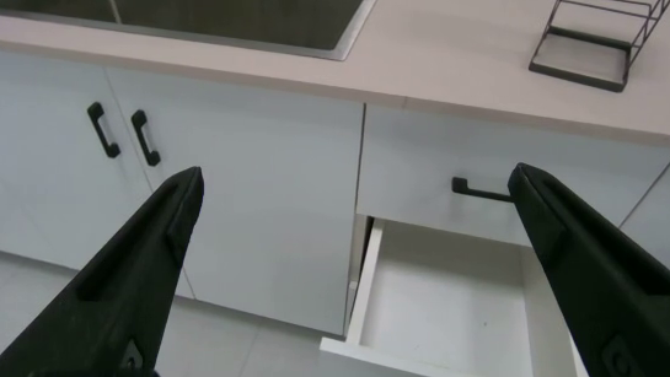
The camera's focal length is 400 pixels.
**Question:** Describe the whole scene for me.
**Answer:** The camera looks down at white cabinets with black handles beneath a pale countertop, with part of a sink at the upper left and a black wire rack at the upper right. A lower drawer is pulled out and looks empty, and light floor tiles show below. Two dark gripper fingers reach in from the left and right sides.

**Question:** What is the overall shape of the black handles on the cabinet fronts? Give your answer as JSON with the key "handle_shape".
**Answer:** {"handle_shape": "straight bar"}

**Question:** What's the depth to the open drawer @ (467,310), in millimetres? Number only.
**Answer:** 747

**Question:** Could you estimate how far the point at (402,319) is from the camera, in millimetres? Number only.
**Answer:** 730

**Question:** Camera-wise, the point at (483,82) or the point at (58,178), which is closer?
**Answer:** point at (483,82)

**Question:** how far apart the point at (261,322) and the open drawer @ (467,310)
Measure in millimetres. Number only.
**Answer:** 561

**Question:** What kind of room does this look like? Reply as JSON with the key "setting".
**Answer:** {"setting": "kitchen"}

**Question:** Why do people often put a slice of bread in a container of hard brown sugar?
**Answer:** The sugar takes up moisture from the bread and becomes soft again.

